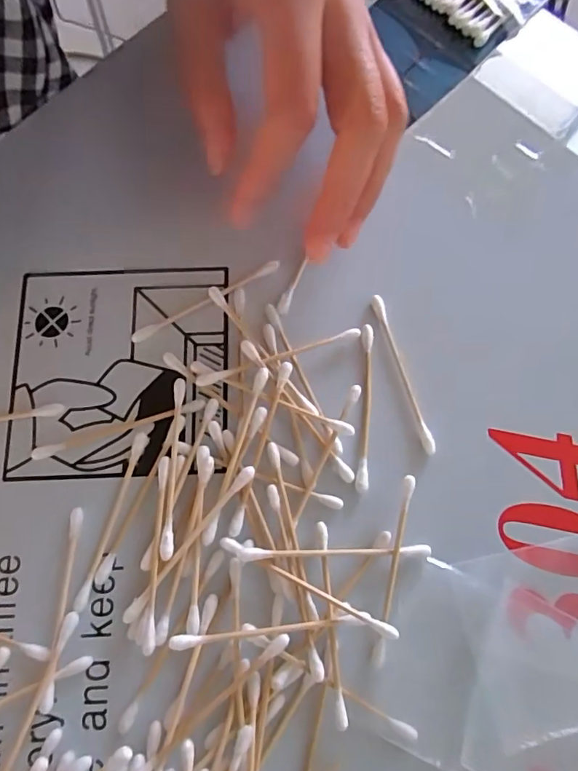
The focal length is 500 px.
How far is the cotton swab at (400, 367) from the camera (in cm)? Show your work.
Edges: (373, 295), (432, 455)
True size ≈ 7.2 cm
Apparent size = √((432 − 373)² + (455 − 295)²) = 171 px
Distance = focal length × true size ÷ apparent size = 500 × 7.2 ÷ 171 = 21.1 cm
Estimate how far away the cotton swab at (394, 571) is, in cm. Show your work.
Edges: (411, 475), (375, 667)
True size ≈ 7.4 cm
Apparent size = √((411 − 375)² + (667 − 475)²) = 195 px
Distance = focal length × true size ÷ apparent size = 500 × 7.4 ÷ 195 = 19.0 cm
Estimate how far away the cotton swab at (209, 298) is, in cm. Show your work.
Edges: (131, 339), (277, 261)
True size ≈ 7.2 cm
Apparent size = √((277 − 131)² + (339 − 261)²) = 166 px
Distance = focal length × true size ÷ apparent size = 500 × 7.2 ÷ 166 = 21.7 cm
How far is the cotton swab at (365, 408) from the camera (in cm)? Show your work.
Edges: (367, 323), (361, 493)
True size ≈ 7.0 cm
Apparent size = √((367 − 361)² + (493 − 323)²) = 170 px
Distance = focal length × true size ÷ apparent size = 500 × 7.0 ÷ 170 = 20.6 cm
